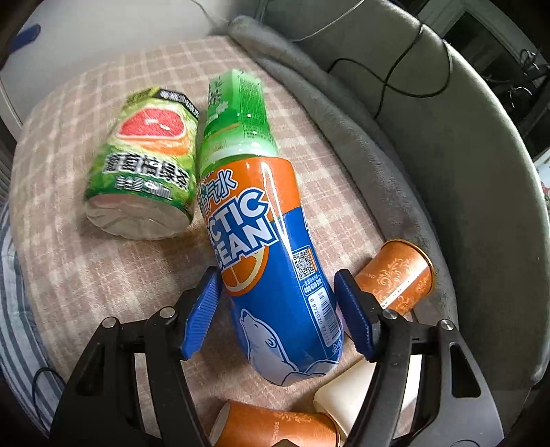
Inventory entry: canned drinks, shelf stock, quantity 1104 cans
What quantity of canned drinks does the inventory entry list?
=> The entry lists 1104 cans.
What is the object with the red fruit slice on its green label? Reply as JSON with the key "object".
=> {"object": "drink can"}
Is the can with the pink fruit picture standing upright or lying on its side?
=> It is lying on its side.
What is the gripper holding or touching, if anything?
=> The gripper's jaws are around the blue and orange bottle.
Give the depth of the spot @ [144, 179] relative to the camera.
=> 9.3 cm.
